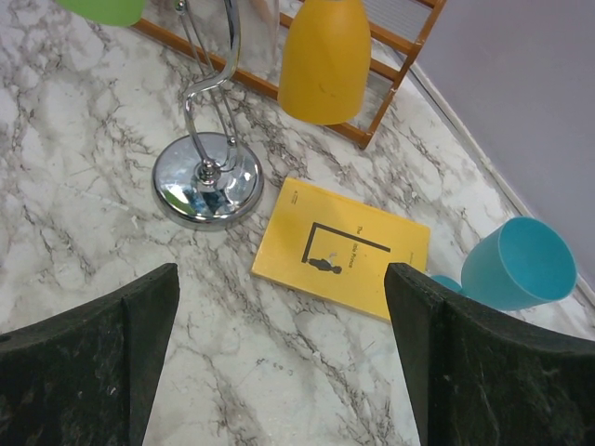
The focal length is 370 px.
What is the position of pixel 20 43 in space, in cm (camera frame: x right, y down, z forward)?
(-41.6, -27.1, 54.2)

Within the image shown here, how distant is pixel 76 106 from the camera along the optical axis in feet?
1.675

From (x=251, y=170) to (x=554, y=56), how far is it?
0.443 m

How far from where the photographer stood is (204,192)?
0.466 meters

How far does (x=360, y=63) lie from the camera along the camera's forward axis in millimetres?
310

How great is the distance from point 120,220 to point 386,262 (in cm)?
34.0

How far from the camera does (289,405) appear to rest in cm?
39.4

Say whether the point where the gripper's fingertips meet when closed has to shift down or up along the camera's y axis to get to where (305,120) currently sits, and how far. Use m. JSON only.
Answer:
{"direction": "up", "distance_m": 0.114}

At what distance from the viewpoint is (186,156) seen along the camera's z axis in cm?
48.3

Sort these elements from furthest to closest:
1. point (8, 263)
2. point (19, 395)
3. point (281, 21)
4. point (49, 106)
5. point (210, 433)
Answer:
point (281, 21) > point (49, 106) > point (8, 263) > point (210, 433) > point (19, 395)

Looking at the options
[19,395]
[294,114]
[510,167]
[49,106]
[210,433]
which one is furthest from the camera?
[510,167]

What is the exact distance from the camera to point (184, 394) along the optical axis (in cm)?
38.0

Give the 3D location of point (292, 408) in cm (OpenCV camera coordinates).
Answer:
(-0.7, 19.9, 39.4)

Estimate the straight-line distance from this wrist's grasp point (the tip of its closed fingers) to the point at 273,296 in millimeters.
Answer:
304

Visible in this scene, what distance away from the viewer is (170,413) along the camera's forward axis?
14.55 inches

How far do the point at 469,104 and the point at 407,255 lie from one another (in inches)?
12.83

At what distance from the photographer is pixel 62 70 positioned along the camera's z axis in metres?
0.534

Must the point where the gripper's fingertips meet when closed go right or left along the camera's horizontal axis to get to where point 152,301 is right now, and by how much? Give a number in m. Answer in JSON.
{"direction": "left", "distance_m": 0.042}

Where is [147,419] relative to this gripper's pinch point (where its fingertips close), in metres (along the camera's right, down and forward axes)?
(-0.042, 0.044, -0.033)

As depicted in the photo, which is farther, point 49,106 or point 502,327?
point 49,106

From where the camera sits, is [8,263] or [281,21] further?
[281,21]

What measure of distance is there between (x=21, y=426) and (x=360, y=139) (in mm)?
540

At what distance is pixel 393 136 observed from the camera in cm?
60.3

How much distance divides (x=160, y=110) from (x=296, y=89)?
11.72 inches

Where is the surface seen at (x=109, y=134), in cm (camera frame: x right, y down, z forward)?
(-26.2, -12.5, 50.1)

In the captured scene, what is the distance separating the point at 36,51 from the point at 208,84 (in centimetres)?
39.7
